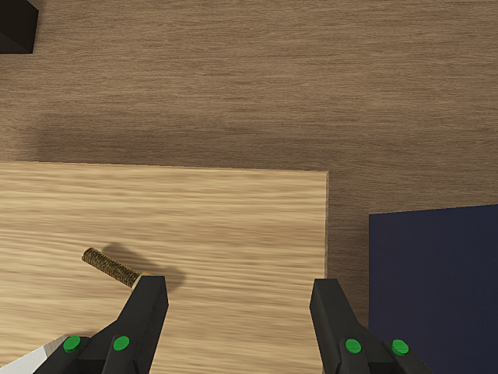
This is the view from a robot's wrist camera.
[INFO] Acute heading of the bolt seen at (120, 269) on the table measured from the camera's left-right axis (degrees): 26 deg
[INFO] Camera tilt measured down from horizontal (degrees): 81 deg
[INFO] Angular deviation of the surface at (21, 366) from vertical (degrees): 90 deg
